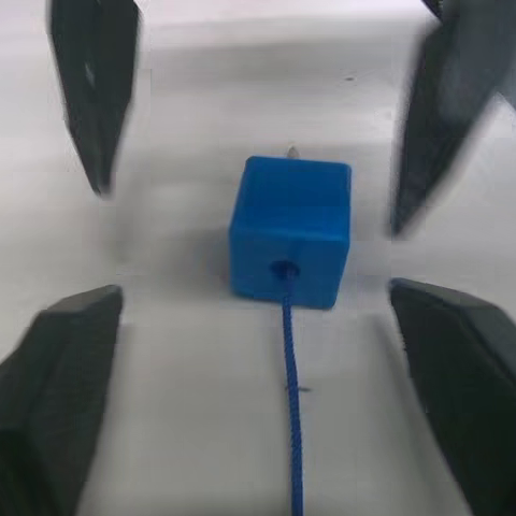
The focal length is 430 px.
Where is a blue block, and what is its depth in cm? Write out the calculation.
Position in the image: (291, 212)
Opposite edges: (231, 226), (349, 237)
Apparent size = √((349 - 231)² + (237 - 226)²) = 119 px
Physical size ≈ 2.8 cm
Distance = focal length · physical size / apparent size = 430 · 2.8 / 119 = 10.1 cm
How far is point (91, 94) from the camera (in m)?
0.096
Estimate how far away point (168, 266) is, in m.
0.130
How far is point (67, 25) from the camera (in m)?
0.092
